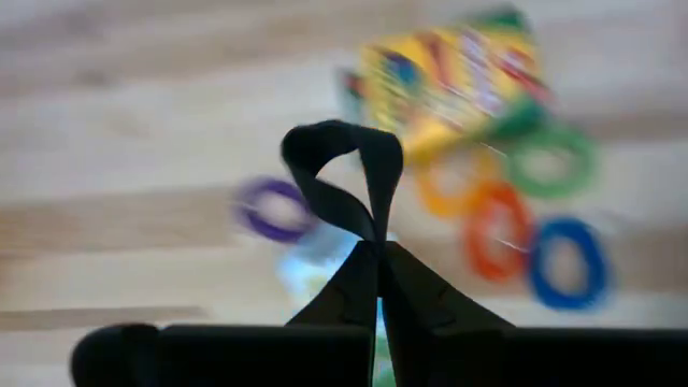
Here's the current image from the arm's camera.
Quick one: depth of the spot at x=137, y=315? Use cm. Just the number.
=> 27.4
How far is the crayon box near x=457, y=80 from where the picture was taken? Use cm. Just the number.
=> 20.2
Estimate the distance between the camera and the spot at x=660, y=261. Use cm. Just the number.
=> 20.9
